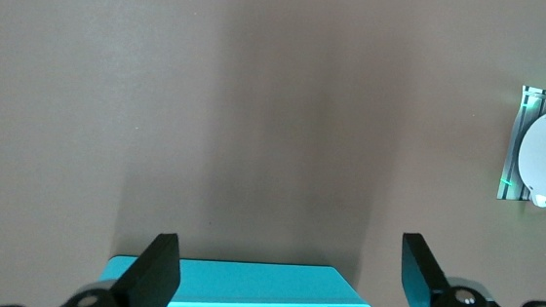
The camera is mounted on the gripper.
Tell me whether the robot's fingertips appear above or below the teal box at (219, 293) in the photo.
The robot's fingertips appear above the teal box at (219, 293) in the photo.

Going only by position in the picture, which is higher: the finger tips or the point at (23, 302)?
The finger tips are higher in the picture.

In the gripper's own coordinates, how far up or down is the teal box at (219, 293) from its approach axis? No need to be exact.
It's 18 centimeters down.

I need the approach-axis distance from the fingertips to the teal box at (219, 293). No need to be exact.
The teal box at (219, 293): 24 centimeters.

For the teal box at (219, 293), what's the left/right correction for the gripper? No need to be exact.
Just about 10 centimeters left.

